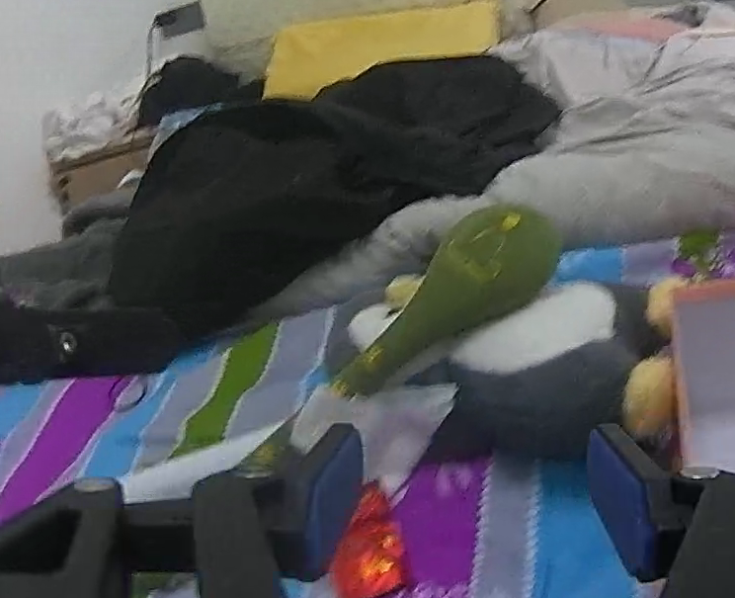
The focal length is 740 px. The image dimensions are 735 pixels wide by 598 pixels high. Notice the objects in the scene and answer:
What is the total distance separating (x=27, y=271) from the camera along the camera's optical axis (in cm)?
112.4

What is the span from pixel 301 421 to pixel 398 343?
0.095 meters

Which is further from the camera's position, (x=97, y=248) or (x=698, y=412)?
(x=97, y=248)

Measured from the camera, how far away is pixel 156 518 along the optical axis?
3.54 inches

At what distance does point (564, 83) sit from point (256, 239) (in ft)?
1.951

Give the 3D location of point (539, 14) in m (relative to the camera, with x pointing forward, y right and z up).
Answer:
(1.800, 0.442, 0.753)

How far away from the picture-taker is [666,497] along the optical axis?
93 millimetres

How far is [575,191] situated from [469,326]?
279 mm

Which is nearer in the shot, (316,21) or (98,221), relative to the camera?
(98,221)

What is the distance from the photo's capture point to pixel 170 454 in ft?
2.204

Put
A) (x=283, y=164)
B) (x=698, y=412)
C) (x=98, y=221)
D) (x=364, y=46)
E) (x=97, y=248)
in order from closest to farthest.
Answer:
(x=698, y=412)
(x=283, y=164)
(x=97, y=248)
(x=98, y=221)
(x=364, y=46)

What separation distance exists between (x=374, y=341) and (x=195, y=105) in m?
1.563

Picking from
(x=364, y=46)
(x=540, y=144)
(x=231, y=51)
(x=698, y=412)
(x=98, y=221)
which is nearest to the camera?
(x=698, y=412)

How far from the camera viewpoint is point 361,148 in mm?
856

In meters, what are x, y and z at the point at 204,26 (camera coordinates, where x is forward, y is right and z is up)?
(2.135, -0.523, 0.832)

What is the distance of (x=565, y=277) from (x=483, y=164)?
0.631ft

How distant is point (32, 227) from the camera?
1907 millimetres

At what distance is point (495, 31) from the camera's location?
5.755ft

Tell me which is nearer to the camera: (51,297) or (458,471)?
(458,471)

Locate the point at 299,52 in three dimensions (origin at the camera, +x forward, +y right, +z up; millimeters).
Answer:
(1900, -194, 657)

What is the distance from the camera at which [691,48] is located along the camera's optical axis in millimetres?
1123

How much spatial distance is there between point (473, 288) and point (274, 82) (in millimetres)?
1463

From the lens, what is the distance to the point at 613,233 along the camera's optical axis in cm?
74.1
